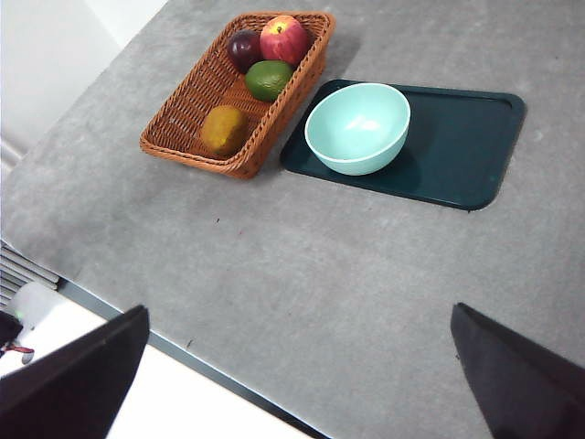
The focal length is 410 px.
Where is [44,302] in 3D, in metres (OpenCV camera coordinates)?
(-0.344, 0.113, 0.558)

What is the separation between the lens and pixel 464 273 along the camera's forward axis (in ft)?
1.30

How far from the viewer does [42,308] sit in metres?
0.55

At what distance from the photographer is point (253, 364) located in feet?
1.37

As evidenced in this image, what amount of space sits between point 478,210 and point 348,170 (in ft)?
0.47

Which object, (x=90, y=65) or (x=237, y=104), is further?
(x=90, y=65)

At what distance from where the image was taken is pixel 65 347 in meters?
0.10

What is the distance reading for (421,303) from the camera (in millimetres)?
395

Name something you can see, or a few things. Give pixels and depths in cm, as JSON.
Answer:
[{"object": "plate", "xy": [466, 138], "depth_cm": 47.3}, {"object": "mint-green bowl", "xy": [357, 128], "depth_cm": 52.1}, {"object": "golden fruit", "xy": [224, 130], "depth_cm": 54.1}]

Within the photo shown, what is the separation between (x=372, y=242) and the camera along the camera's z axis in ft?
1.47

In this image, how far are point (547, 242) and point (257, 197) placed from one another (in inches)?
12.84

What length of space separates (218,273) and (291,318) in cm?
11.2

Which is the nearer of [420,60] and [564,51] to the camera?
[564,51]

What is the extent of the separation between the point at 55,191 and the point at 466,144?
629 mm

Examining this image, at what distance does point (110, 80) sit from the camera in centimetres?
81.9

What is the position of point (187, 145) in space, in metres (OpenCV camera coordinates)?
(-0.168, -0.109, 0.620)

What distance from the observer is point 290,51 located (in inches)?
22.70
